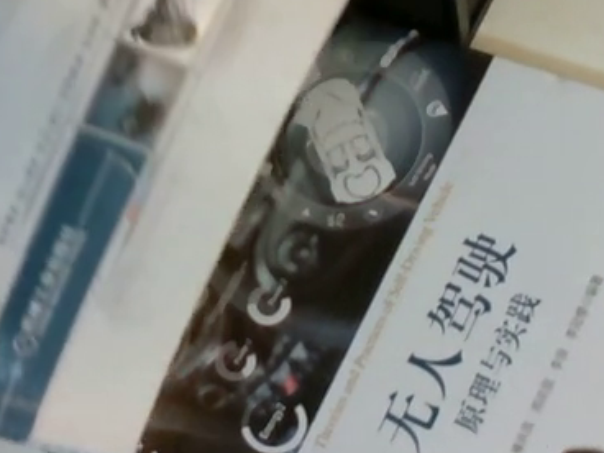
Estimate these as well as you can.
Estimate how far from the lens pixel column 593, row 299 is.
31.4 cm
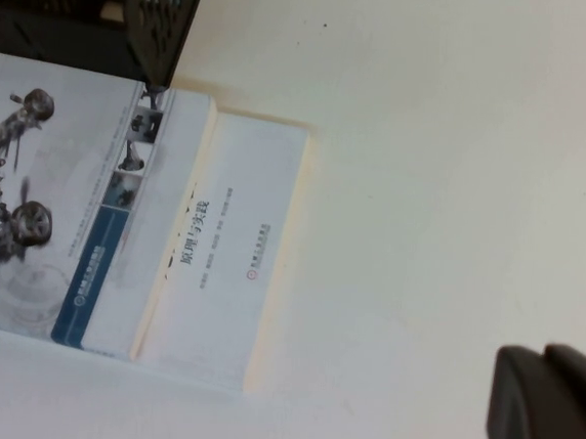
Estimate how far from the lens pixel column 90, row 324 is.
40.3 cm
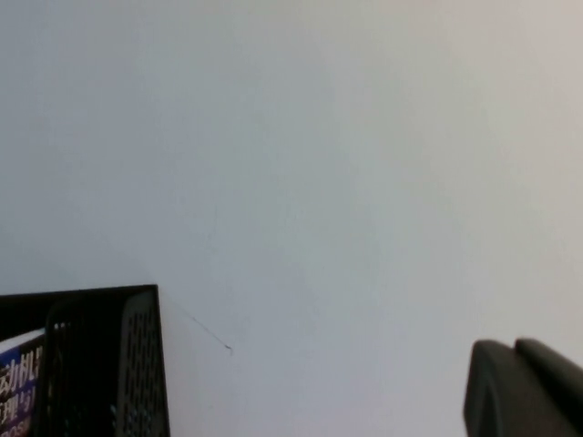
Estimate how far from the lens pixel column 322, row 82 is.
60.5 cm
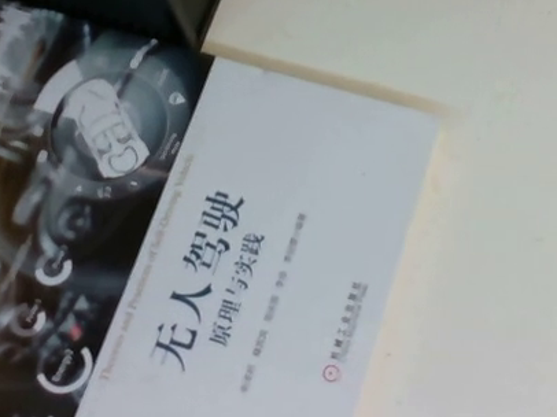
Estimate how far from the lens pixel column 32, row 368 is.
34.1 cm
